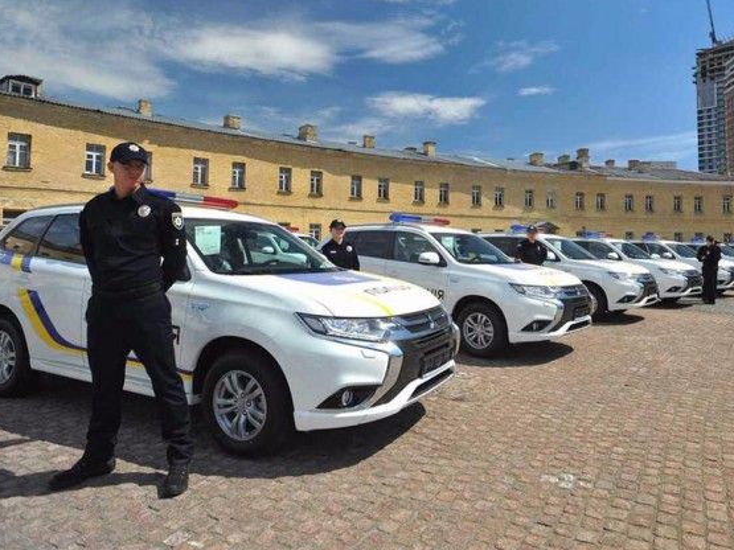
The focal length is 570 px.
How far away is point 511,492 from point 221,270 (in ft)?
8.80

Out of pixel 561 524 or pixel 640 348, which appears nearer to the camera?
pixel 561 524

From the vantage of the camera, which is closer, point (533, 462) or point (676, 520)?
point (676, 520)

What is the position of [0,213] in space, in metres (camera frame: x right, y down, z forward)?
(-18.24, -3.07, 28.87)

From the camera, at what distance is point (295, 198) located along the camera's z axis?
38.9 meters

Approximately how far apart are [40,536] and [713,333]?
10.8 metres

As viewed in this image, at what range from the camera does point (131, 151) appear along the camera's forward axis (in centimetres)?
370

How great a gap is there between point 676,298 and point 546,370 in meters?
9.63

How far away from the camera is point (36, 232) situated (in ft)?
18.3

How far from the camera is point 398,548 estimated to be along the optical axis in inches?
118

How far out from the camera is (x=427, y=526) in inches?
127

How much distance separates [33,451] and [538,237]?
1054 centimetres

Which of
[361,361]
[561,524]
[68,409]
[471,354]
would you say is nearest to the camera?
[561,524]

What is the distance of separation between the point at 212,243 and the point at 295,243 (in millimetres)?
953

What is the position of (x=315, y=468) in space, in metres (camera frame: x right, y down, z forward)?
(-0.36, 1.37, 4.02)

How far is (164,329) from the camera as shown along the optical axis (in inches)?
146

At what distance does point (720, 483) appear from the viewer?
3791mm

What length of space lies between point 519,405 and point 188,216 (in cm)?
360

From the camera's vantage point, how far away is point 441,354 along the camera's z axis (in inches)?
179

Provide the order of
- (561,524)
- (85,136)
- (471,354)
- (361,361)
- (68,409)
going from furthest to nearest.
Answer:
1. (85,136)
2. (471,354)
3. (68,409)
4. (361,361)
5. (561,524)

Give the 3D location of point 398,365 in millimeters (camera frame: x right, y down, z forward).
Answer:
(227, 643, 4027)

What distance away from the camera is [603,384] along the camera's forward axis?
21.2 feet

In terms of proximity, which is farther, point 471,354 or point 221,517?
point 471,354
